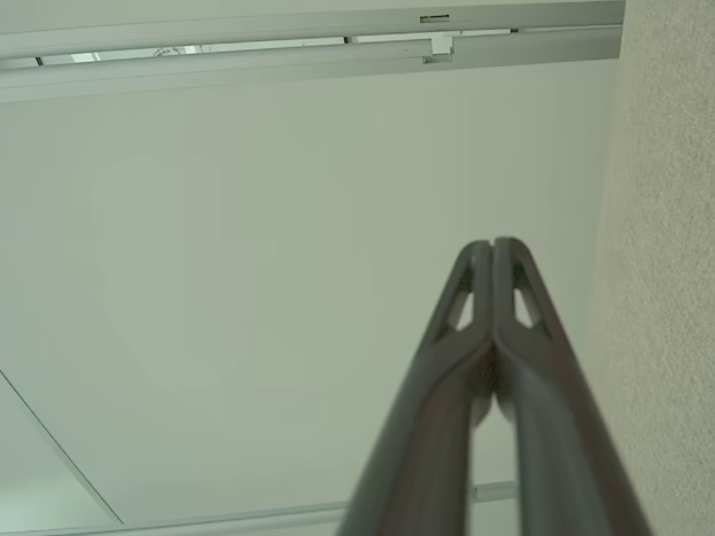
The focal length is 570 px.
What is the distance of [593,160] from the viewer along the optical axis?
2.381 ft

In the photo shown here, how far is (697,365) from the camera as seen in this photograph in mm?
261

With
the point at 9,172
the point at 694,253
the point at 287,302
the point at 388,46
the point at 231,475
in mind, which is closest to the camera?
the point at 694,253

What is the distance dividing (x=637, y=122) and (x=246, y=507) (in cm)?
119.3

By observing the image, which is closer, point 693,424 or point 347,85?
point 693,424

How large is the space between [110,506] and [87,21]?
0.982 metres

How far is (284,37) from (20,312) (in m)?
0.584

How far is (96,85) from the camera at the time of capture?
0.693 m

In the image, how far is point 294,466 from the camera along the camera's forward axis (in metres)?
1.197

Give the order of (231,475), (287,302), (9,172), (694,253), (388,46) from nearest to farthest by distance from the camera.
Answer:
(694,253), (388,46), (9,172), (287,302), (231,475)

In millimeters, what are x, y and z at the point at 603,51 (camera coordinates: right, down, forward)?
(300, -267, 637)

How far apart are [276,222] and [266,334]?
0.219 meters

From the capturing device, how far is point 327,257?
85.9 centimetres

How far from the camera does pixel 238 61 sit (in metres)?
0.681

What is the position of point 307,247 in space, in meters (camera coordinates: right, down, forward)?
(-0.068, -0.031, 0.849)

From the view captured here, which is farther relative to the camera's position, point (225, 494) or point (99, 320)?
point (225, 494)

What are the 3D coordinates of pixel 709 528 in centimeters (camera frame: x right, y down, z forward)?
(17.2, 13.0, 26.2)

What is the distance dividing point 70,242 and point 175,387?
314 mm

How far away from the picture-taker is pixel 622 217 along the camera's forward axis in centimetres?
36.5

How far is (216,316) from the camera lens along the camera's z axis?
938 mm

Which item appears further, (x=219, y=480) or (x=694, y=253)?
(x=219, y=480)

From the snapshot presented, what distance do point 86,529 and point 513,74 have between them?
1.269 m

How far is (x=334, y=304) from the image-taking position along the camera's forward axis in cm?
92.0
